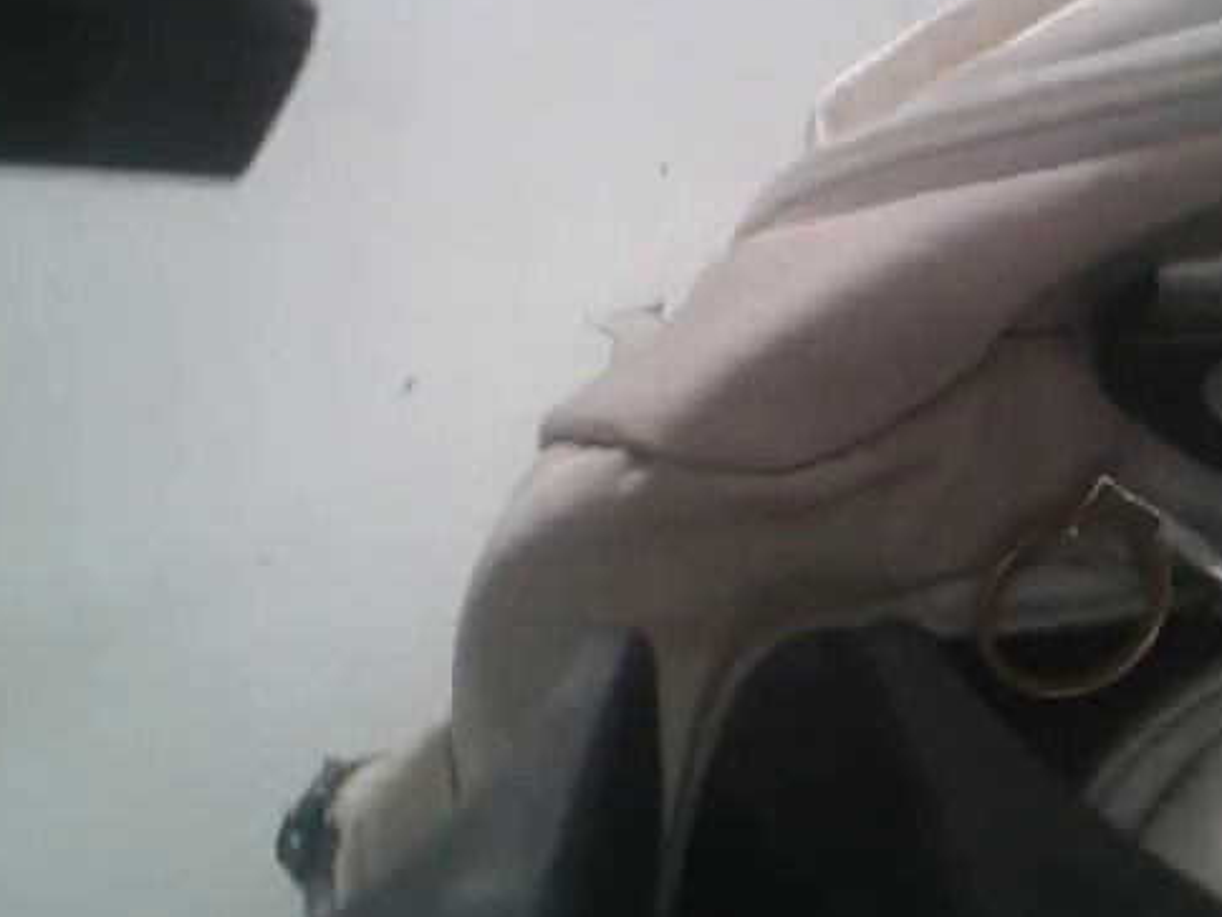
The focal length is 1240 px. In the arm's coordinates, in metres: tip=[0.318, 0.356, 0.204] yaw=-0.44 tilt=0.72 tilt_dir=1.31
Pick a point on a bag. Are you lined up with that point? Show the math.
Bag: pixel (1107, 375)
Where the gripper would land if it went straight down: (838, 804)
Error right in the image ≈ 0.047 m
Error up in the image ≈ 0.056 m
Image right, in the arm's axes = (cos(yaw), sin(yaw)) = (cos(-0.44), sin(-0.44)) = (0.905, -0.426)
Image up, in the arm's axes = (-sin(yaw), cos(yaw)) = (0.426, 0.905)
Move = error right × image right + error up × image up = 0.047 × (0.905, -0.426) + 0.056 × (0.426, 0.905) = (0.066, 0.031) m
Target = tip + move = (0.318, 0.356) + (0.066, 0.031) = (0.384, 0.387) m
Distance to move = √(0.066² + 0.031²) = 0.073 m
Lined up (within 0.02 m)? 0.073 ≥ 0.02, so no
